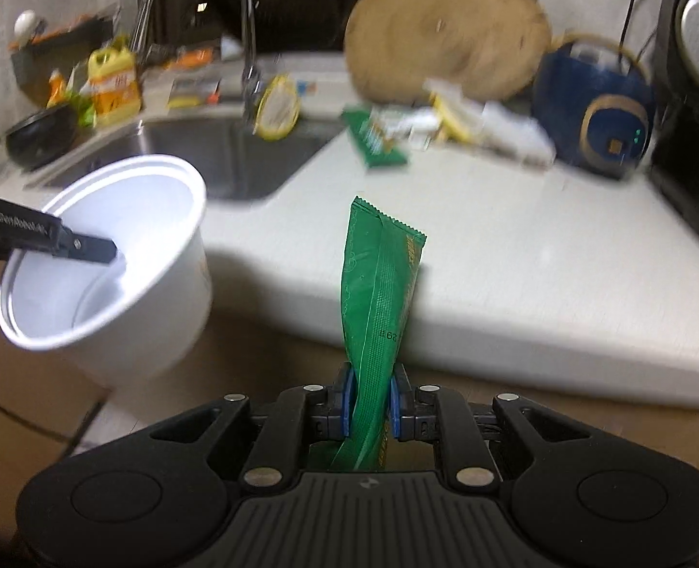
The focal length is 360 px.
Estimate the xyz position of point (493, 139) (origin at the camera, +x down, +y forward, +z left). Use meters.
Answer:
(-0.208, 0.461, -0.205)

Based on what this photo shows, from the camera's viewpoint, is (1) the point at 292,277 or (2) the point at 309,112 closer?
(1) the point at 292,277

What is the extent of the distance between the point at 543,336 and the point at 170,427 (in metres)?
0.233

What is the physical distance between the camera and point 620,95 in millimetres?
344

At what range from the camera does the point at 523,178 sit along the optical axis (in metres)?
0.424

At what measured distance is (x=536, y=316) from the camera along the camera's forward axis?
23.2 centimetres

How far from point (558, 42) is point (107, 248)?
62.6 centimetres

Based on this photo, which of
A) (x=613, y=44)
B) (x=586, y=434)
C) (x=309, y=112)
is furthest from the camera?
(x=309, y=112)

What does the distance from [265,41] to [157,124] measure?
1.141 feet

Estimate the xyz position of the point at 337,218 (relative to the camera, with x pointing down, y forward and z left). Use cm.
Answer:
(-6.1, 33.1, 1.1)

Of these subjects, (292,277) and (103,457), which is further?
(292,277)

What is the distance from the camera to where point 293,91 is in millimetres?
615

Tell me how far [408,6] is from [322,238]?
561 mm

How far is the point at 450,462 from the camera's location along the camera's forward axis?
6.0 cm

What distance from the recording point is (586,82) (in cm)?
36.5

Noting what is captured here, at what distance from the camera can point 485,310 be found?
0.238m

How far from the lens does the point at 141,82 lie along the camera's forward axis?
2.676ft
